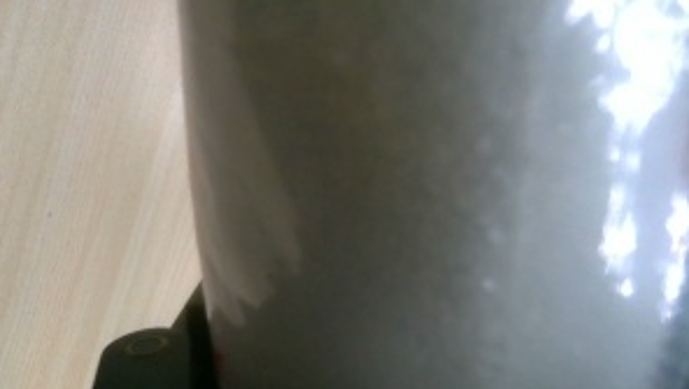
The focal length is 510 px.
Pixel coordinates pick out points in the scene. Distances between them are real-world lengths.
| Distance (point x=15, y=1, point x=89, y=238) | 0.101 metres |
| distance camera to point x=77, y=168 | 0.207 metres |
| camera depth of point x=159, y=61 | 0.226 metres |
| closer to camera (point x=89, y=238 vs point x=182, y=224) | Point x=89, y=238 |
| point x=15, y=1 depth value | 0.164 metres |
